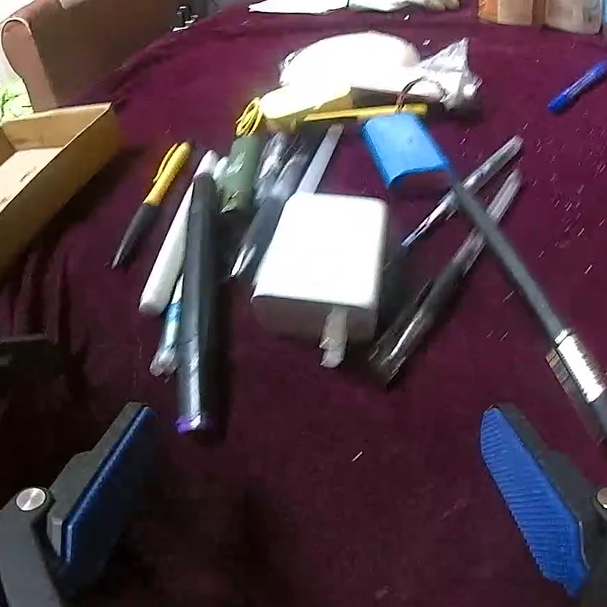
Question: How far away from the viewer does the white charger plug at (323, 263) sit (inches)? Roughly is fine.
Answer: Approximately 7in.

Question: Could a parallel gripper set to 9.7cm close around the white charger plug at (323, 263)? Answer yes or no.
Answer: Yes.

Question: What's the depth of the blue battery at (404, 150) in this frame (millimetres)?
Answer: Approximately 226mm.

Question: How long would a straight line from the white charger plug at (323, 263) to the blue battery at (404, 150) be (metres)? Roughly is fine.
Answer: Approximately 0.10m.

